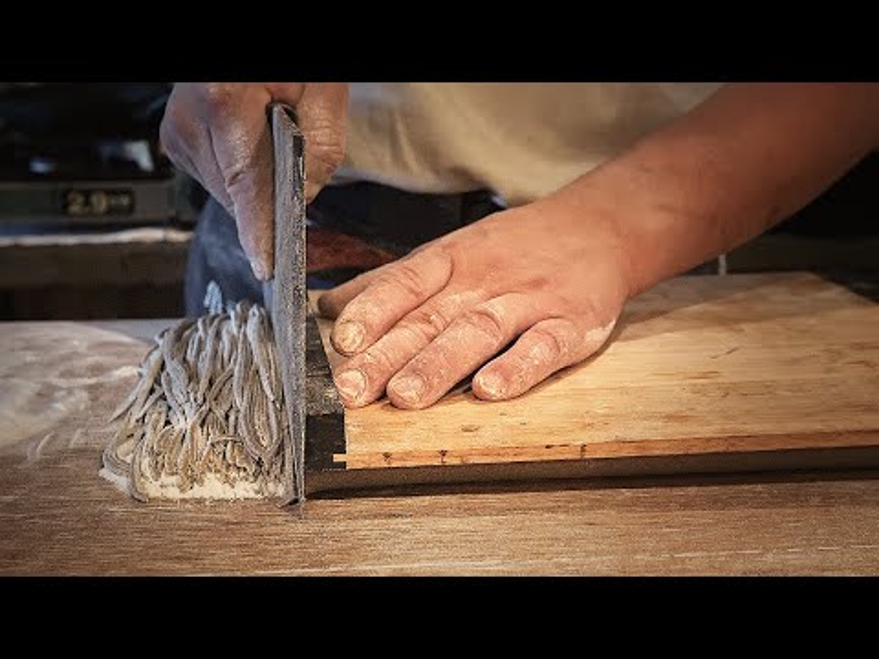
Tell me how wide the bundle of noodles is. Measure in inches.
~4.3in
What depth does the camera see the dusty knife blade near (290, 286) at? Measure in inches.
~42.1in
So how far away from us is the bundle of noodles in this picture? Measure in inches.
~44.2in
